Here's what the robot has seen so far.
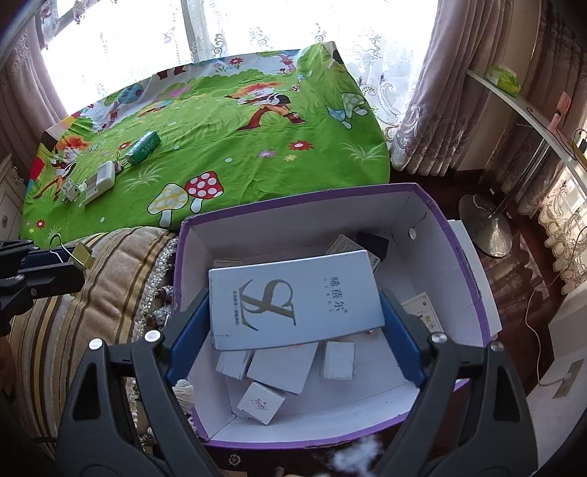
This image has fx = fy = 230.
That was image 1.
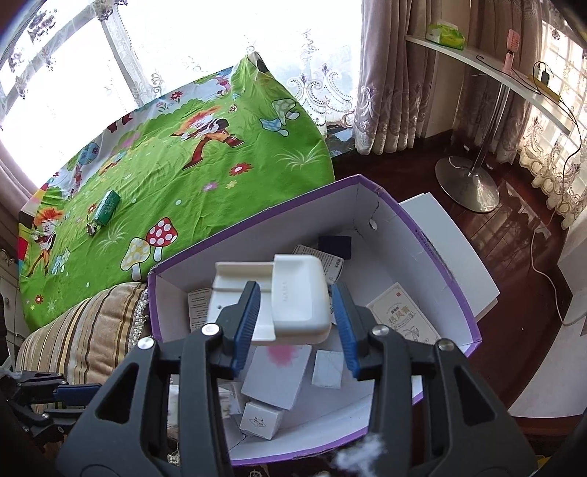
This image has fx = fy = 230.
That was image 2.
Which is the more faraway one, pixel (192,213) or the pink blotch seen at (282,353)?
pixel (192,213)
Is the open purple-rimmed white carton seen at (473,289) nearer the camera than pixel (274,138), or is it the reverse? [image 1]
open purple-rimmed white carton seen at (473,289)
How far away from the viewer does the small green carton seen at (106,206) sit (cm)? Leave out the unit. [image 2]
31.2
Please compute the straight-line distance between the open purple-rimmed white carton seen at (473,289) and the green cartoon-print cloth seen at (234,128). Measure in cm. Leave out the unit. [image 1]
42.0
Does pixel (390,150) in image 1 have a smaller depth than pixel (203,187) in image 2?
No.
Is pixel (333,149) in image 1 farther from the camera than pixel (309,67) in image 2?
No.
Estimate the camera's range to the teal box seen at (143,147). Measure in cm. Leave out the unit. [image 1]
31.8
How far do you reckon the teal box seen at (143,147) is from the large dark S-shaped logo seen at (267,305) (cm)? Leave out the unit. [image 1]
38.5
